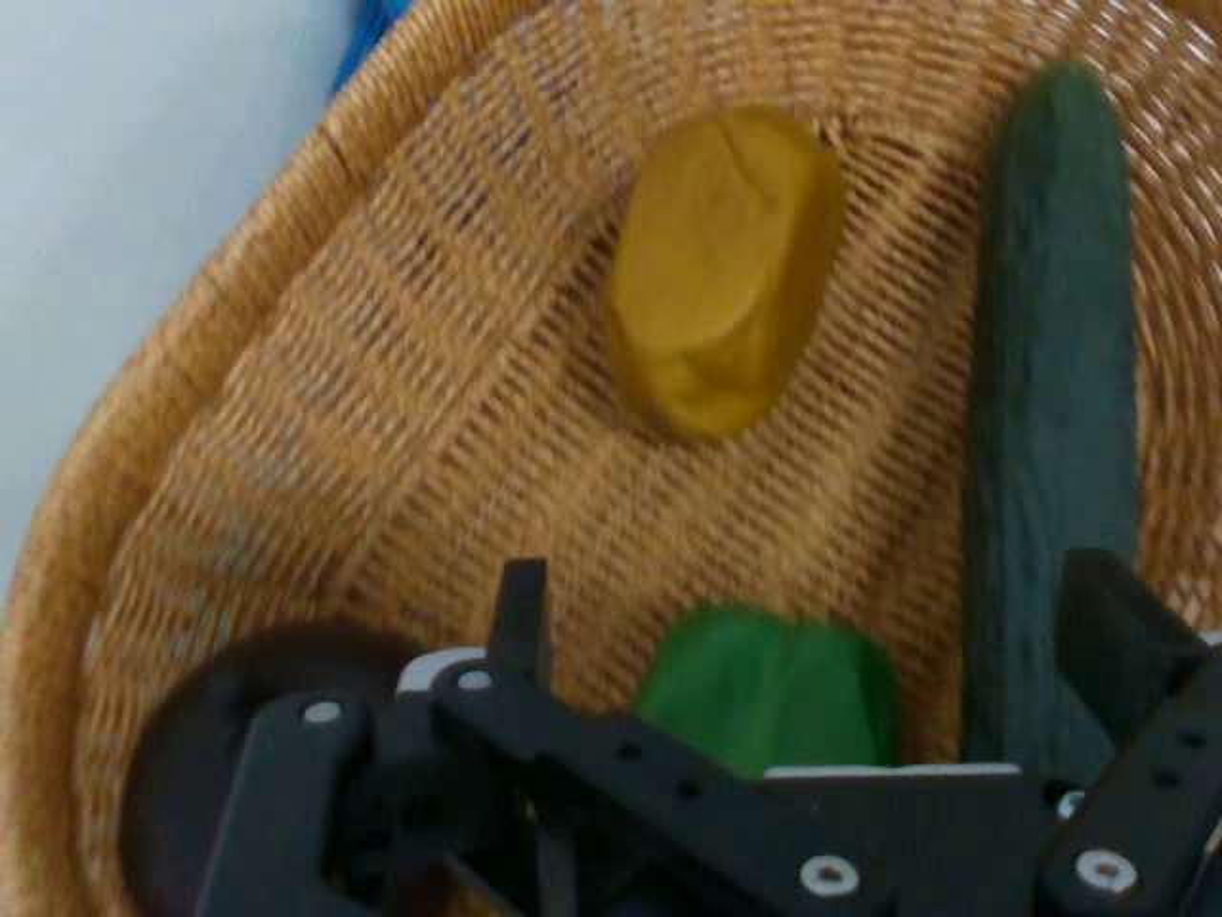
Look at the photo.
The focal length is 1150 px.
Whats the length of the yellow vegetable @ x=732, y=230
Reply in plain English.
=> My estimate is 3.4 inches.
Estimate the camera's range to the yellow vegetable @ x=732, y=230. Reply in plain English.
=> 11.2 inches from the camera.
